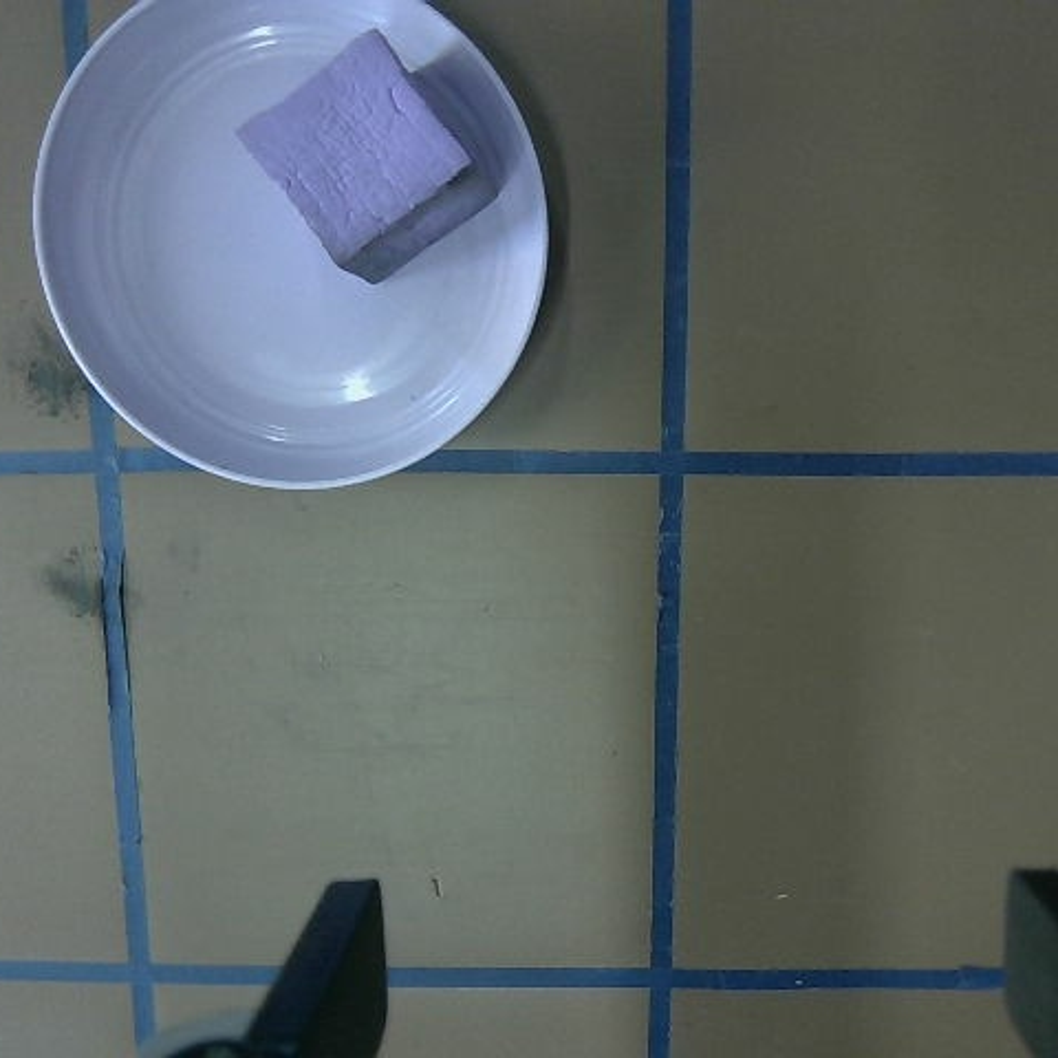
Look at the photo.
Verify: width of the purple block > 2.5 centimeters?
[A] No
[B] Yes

B

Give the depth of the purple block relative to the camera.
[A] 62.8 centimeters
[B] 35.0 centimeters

B

